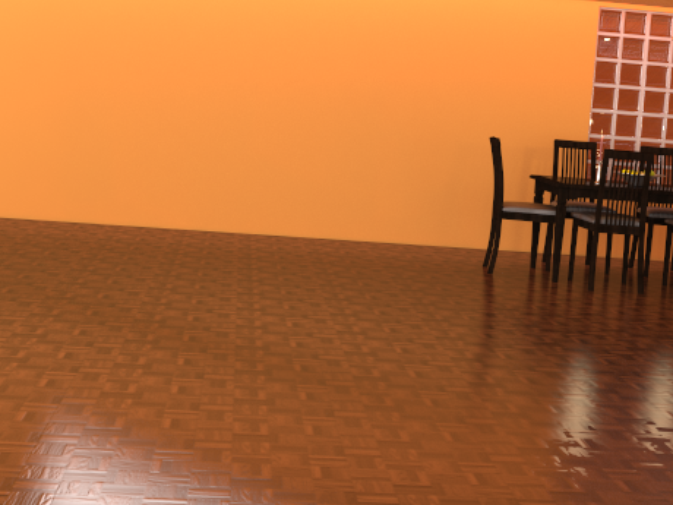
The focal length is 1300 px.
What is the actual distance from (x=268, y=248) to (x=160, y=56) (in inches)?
60.6

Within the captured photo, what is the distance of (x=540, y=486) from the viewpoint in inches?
139

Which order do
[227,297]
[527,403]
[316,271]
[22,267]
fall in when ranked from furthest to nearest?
[316,271] → [22,267] → [227,297] → [527,403]

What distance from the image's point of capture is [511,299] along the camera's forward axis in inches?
265

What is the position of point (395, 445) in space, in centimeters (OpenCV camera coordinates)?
(17, 56, 383)

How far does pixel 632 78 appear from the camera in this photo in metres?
8.80

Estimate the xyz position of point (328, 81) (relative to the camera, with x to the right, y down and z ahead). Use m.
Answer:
(-0.05, -1.15, 8.64)

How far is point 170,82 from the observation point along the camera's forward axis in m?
8.56

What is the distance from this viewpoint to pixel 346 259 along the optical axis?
25.6 feet

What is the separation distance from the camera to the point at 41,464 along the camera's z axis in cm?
343

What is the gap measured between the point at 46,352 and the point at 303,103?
421 centimetres

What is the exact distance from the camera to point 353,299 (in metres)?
6.37

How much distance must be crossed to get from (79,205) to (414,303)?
311 cm

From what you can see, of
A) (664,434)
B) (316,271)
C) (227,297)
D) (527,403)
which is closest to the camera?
(664,434)

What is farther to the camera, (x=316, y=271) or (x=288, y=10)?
(x=288, y=10)

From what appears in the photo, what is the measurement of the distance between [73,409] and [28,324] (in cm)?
130

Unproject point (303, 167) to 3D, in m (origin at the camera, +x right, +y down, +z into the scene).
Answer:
(-0.22, -0.57, 8.70)

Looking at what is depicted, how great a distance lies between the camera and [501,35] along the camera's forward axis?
8674mm

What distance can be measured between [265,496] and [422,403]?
117cm

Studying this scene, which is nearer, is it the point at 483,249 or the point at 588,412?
the point at 588,412

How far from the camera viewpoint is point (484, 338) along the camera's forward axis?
5.59 m

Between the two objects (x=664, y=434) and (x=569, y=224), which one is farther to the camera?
(x=569, y=224)

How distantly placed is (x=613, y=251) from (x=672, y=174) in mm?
801
